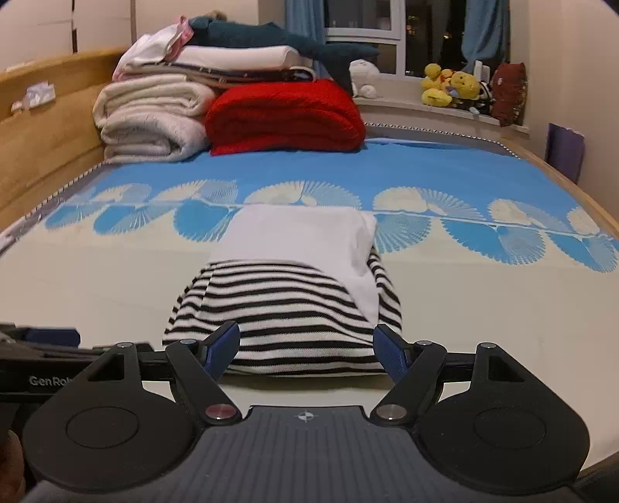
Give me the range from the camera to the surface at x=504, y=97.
1091 mm
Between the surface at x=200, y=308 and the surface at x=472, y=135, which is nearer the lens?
The surface at x=200, y=308
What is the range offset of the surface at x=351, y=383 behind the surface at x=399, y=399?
226 mm
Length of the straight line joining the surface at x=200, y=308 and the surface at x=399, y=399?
271 mm
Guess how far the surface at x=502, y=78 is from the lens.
1064 mm
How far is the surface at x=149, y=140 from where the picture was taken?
975 mm
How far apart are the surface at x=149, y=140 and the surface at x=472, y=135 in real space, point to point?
1536 mm
